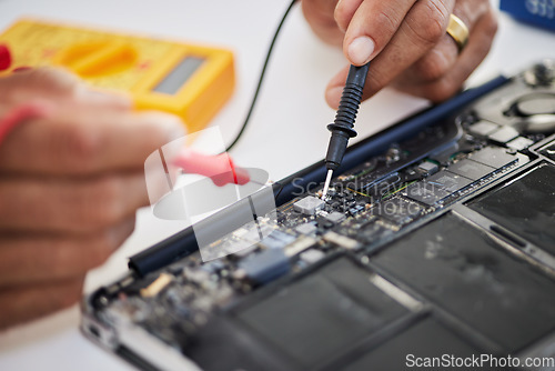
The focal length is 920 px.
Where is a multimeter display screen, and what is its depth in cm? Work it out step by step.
Position in the image: (179, 76)
Edges: (157, 91), (203, 58)
Size in pixels = sqrt((203 - 157)^2 + (91 - 58)^2) = 57 px
True size ≈ 3.4 cm
Distance = focal length * true size / size in pixels = 920 * 3.4 / 57 = 54.9 cm
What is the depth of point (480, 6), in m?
0.560
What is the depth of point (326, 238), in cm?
39.6
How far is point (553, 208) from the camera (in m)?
0.410
